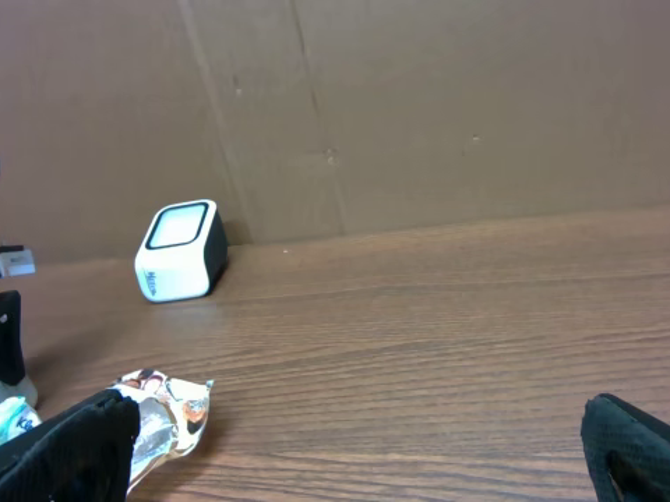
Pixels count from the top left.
1. Which one's nearer, the point at (x=296, y=318) or the point at (x=639, y=427)?
Depth-wise, of the point at (x=296, y=318) and the point at (x=639, y=427), the nearer is the point at (x=639, y=427).
2. Which one's nearer, the point at (x=243, y=311) or the point at (x=198, y=405)?
Depth-wise, of the point at (x=243, y=311) and the point at (x=198, y=405), the nearer is the point at (x=198, y=405).
3. Which one's nearer, the point at (x=69, y=476) or the point at (x=621, y=240)?
Depth-wise, of the point at (x=69, y=476) and the point at (x=621, y=240), the nearer is the point at (x=69, y=476).
4. How far away from the viewer does the point at (x=521, y=184) sit, in inches?
The range from the camera to the point at (x=521, y=184) is 22.2 in.
5. Compute the norm of the vector from the point at (x=621, y=240) to the point at (x=243, y=311). Measure in inches.
The estimated distance from the point at (x=243, y=311) to the point at (x=621, y=240) is 16.9 in.
